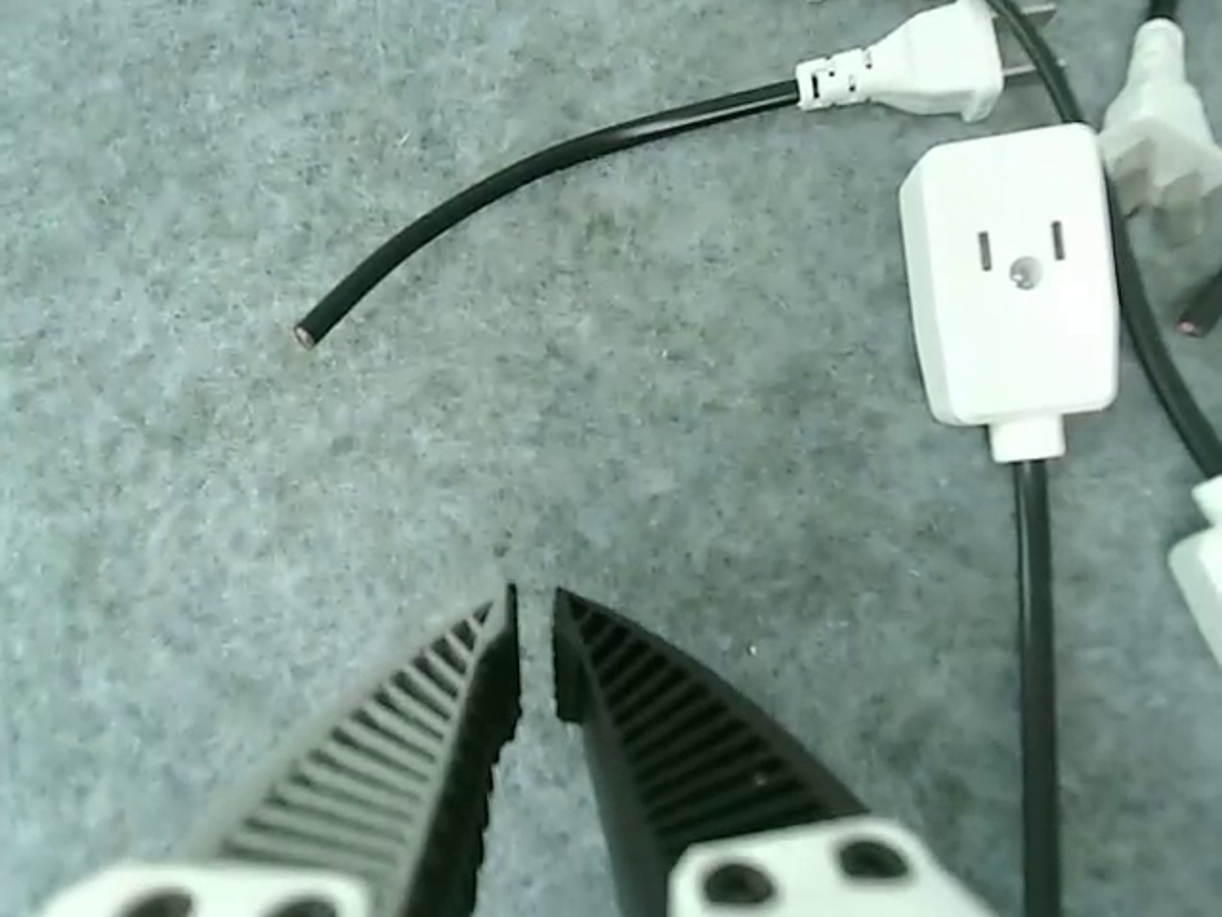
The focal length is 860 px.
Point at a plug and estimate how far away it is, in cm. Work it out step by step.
Position in the image: (1003, 214)
Edge pixels: (996, 136), (1032, 459)
Size in pixels = √((1032 - 996)² + (459 - 136)²) = 325 px
Physical size ≈ 5.7 cm
Distance = focal length · physical size / size in pixels = 860 · 5.7 / 325 = 15.1 cm
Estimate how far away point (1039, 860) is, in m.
0.14
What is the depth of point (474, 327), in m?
0.19
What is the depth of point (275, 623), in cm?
17.5
